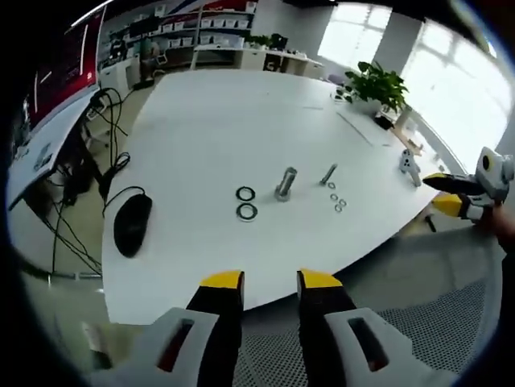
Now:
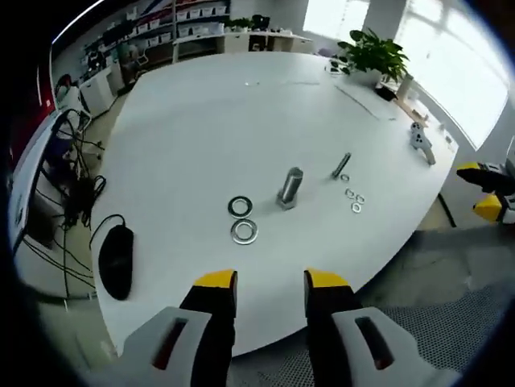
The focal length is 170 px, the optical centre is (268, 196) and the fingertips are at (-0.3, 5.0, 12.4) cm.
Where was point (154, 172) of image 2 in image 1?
[175, 159]
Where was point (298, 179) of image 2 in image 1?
[292, 175]
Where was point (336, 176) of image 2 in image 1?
[324, 182]
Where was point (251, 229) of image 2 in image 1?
[252, 211]
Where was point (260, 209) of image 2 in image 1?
[261, 199]
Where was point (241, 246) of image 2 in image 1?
[243, 222]
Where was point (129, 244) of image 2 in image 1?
[147, 210]
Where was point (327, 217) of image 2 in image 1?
[313, 212]
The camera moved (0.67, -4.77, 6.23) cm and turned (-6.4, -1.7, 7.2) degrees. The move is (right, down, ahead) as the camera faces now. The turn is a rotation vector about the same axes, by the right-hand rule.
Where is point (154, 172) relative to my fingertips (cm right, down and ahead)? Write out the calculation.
In image 1: (175, 159)
Lens distortion: too large to triangulate
Depth ≈ 25.7 cm
Right of the camera ≈ -20.6 cm
Down from the camera ≈ -4.2 cm
Offset = (right, down, depth) - fingertips = (-20.6, -4.2, 25.7) - (-0.3, 5.0, 12.4) = (-20.3, -9.2, 13.3) cm
Is that point where the fingertips would close? no
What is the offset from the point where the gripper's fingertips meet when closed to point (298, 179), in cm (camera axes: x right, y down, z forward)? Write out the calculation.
In image 1: (292, 175)
Lens distortion: small
Without the rotation = (292, 175) rotated by (6.4, 1.7, -7.2) degrees = (294, 152)
Parallax in y = 152 - 179 = -27 px
Pixels from centre = 152 - 196 = -44 px
Depth = (focal length · move down - pixels from centre · move ahead) / parallax = (170 · (-4.77) - (-44) · 6.23) / (-27) = (-810.9 - (-274.12)) / (-27) = -536.78 / (-27) = 19.9 cm
Right of the camera = (x - centre x) · depth / focal length = (298 - 268) · 19.9 / 170 = 3.5 cm
Down from the camera = (y - centre y) · depth / focal length = (179 - 196) · 19.9 / 170 = -2.0 cm
Offset = (right, down, depth) - fingertips = (3.5, -2.0, 19.9) - (-0.3, 5.0, 12.4) = (3.8, -7.0, 7.5) cm
Is that point where the fingertips would close? no
